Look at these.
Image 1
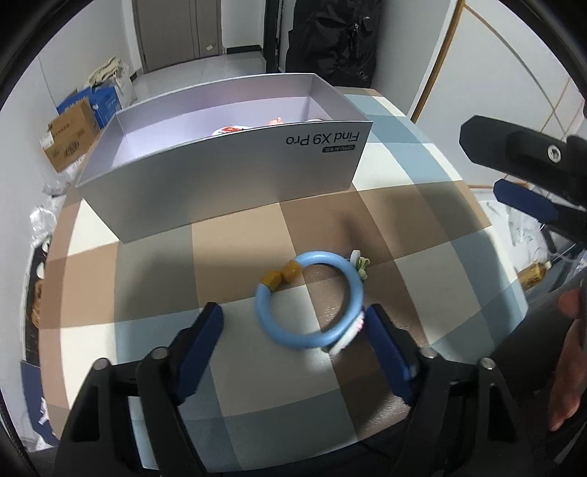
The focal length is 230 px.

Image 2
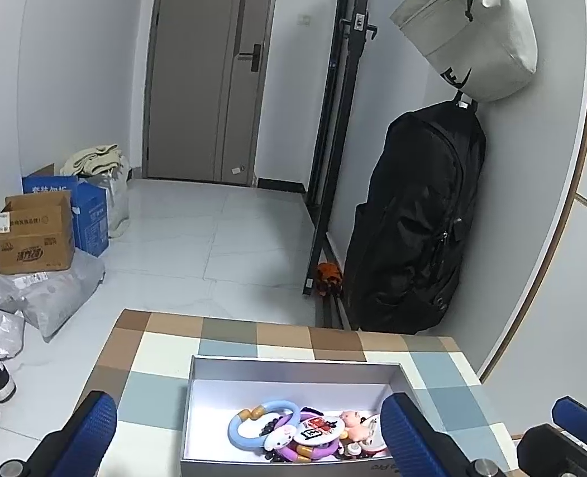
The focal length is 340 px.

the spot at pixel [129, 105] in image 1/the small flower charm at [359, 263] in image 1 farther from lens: The spot at pixel [129, 105] in image 1
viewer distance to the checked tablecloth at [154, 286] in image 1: 119mm
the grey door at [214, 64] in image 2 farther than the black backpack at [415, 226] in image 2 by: 1611mm
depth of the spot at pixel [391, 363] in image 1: 74mm
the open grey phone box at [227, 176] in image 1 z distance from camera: 119mm
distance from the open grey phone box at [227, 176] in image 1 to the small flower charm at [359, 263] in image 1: 91mm
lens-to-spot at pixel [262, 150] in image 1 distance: 111mm
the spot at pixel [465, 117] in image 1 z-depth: 355mm
